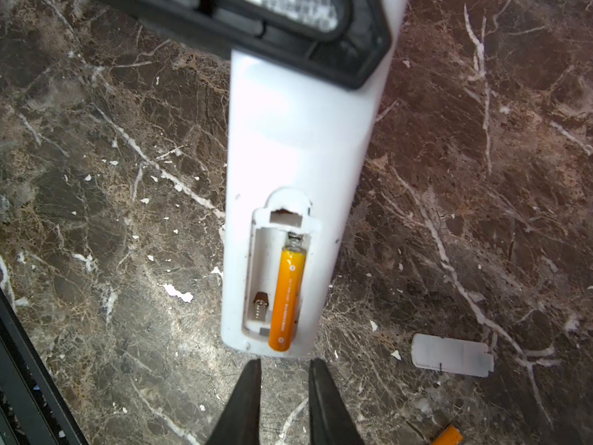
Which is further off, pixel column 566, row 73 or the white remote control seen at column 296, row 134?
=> I think pixel column 566, row 73.
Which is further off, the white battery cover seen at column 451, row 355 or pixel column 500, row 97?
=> I think pixel column 500, row 97.
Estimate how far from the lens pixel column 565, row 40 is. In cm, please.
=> Pixel column 565, row 40 sits about 26.5 cm away.
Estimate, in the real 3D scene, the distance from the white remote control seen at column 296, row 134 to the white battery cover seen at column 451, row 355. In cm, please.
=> Roughly 22.5 cm in a straight line.
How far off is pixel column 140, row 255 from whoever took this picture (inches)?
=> 9.3 in.
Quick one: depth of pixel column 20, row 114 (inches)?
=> Looks like 10.6 in.
